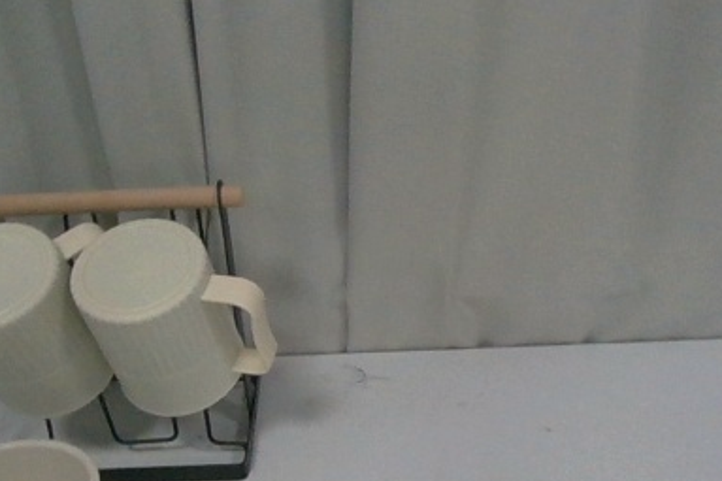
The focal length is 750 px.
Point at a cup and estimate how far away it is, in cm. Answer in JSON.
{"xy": [155, 308], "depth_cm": 39.4}
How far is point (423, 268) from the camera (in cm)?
57.3
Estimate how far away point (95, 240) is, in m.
0.414
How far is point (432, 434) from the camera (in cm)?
53.2
